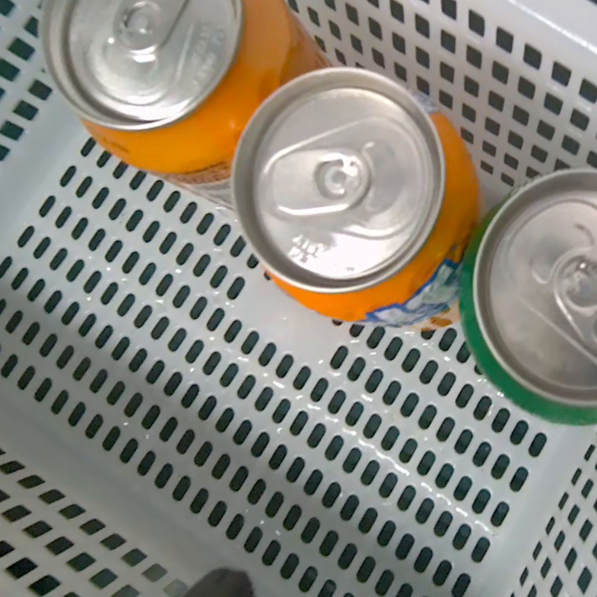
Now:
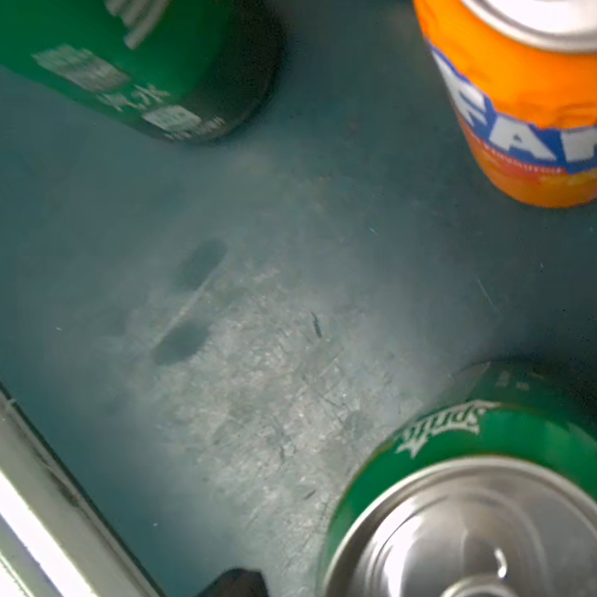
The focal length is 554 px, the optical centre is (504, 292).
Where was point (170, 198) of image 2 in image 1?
out of view
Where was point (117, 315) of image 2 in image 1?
out of view
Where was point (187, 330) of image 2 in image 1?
out of view
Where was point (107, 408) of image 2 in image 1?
out of view
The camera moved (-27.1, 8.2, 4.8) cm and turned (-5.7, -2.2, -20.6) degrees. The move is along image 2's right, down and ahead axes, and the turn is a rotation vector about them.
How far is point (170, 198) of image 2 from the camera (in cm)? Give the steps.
Match in image 1: out of view, so can't triangulate
Depth by eye ≈ 21.1 cm
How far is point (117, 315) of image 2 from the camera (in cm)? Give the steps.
Match in image 1: out of view, so can't triangulate
Depth by eye ≈ 20.8 cm
